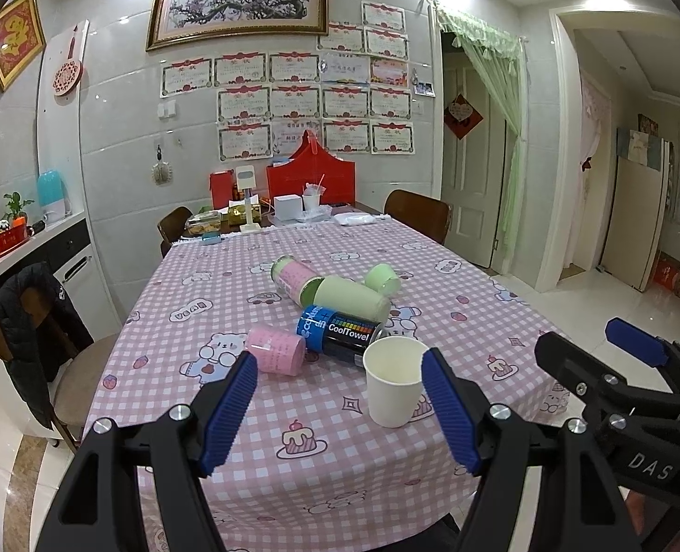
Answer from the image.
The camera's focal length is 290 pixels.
Prompt: The blue can at column 339, row 334 nearer to the lens than the counter at column 335, row 482? Return a boolean.
Response: False

Prompt: I'd like the distance from the camera to the pink cup at column 276, row 351.
Response: That's 0.35 m.

Prompt: Measured from the camera, is the point at column 465, row 131 farther than the point at column 255, row 74? Return a boolean.
Response: True

